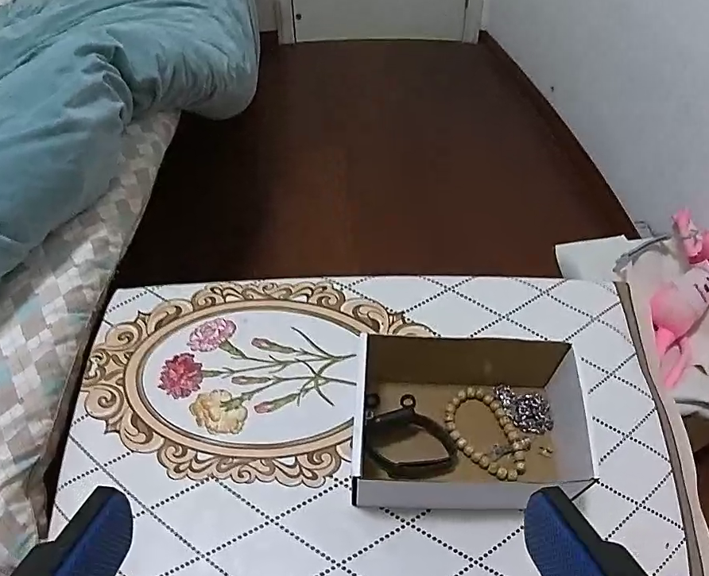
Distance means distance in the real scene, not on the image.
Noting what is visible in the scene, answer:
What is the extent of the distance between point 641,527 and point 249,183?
1232 mm

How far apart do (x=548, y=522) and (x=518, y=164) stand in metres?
1.45

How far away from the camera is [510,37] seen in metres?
1.76

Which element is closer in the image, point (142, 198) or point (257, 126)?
point (142, 198)

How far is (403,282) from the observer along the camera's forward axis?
502mm

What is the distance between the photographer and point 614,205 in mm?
1188

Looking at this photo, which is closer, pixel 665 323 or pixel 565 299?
pixel 565 299

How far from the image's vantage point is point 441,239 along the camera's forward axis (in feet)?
3.86

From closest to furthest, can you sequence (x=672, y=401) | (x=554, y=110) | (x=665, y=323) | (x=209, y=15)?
(x=672, y=401) < (x=665, y=323) < (x=209, y=15) < (x=554, y=110)

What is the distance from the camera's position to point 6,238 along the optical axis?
419 millimetres

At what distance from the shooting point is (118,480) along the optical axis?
35.9 cm

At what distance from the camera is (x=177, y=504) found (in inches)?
13.72

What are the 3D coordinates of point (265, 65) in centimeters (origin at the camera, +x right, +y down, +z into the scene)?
(-35.3, -94.0, 188.2)

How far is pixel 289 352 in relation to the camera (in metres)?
0.45

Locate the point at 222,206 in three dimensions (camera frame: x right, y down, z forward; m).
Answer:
(-0.347, -0.221, 1.261)

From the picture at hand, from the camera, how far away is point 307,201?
4.152 ft

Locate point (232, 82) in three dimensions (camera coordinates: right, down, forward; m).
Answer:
(-0.245, -0.435, 0.938)

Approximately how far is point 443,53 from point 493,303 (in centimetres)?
183.7

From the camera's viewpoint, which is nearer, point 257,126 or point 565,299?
point 565,299

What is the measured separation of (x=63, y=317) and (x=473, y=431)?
432 millimetres

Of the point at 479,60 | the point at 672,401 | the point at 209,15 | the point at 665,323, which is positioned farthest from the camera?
the point at 479,60

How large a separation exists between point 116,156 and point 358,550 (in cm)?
57.3

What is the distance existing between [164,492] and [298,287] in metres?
0.24
